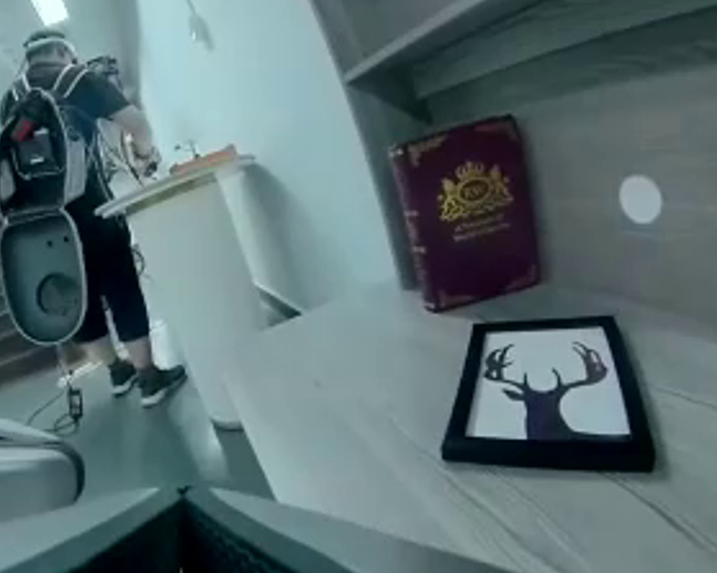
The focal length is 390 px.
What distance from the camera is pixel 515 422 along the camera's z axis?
1.035ft

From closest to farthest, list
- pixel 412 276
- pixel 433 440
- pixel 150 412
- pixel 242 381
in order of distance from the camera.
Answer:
pixel 433 440 < pixel 242 381 < pixel 412 276 < pixel 150 412

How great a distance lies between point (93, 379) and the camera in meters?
1.65

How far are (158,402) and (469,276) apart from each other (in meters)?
1.30

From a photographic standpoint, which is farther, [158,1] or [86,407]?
[158,1]

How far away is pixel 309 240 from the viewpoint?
1.29m

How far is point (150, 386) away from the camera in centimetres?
139.5

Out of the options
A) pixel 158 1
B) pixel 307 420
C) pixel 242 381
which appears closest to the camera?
pixel 307 420

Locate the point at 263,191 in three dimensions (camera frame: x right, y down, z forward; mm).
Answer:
(-349, -374, 1473)

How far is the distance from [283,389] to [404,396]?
0.468 feet

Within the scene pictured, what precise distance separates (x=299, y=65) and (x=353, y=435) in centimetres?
86.4

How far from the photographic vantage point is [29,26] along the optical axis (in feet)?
6.36

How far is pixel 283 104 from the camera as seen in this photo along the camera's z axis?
1.04 metres

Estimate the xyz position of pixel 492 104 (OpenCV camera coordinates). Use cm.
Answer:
(19.0, -23.8, 53.3)

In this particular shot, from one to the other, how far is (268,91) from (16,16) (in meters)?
2.59

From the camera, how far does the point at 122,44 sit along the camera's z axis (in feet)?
8.94

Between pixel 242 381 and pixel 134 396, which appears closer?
pixel 242 381

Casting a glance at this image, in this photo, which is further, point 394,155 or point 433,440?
point 394,155

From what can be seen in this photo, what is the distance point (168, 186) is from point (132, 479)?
0.88 metres

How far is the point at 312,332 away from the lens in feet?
1.92

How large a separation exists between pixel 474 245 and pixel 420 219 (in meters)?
0.08

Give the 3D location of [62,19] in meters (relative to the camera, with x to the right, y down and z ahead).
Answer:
(-1.702, -1.837, 1.740)

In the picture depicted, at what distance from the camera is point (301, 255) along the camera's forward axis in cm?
139.7
